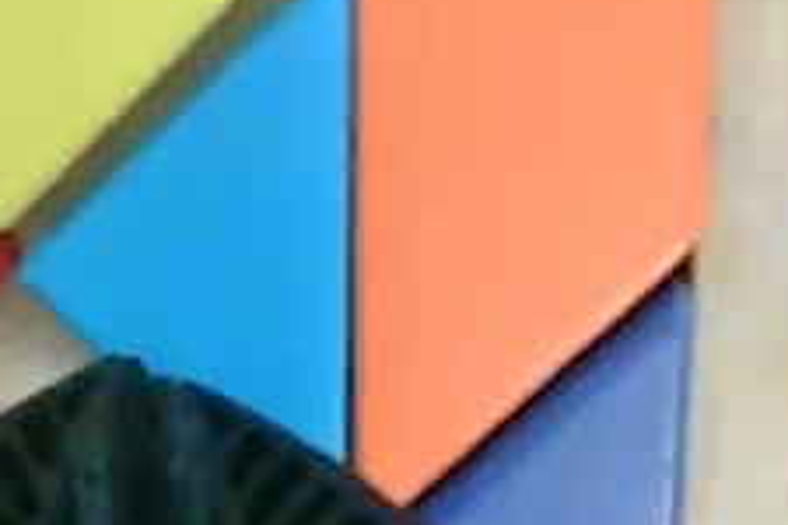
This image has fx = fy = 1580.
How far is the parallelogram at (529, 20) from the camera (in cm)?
11.5
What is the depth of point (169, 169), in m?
0.118
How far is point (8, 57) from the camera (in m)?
0.116
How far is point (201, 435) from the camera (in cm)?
11.3
